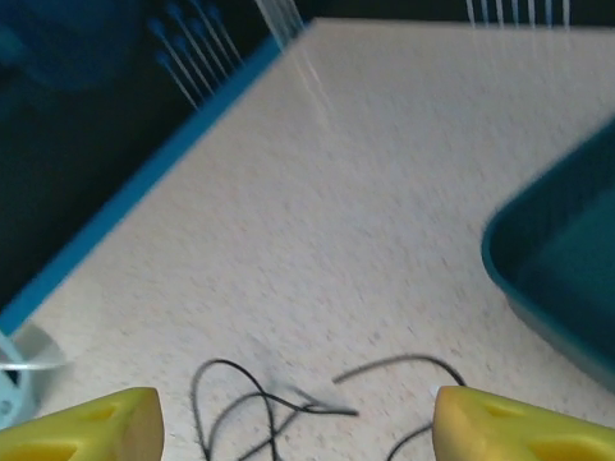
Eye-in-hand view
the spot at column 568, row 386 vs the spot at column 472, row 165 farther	the spot at column 472, row 165
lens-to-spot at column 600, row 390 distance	12.7 inches
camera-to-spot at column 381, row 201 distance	19.4 inches
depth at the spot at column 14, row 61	22.1 inches
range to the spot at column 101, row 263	23.7 inches
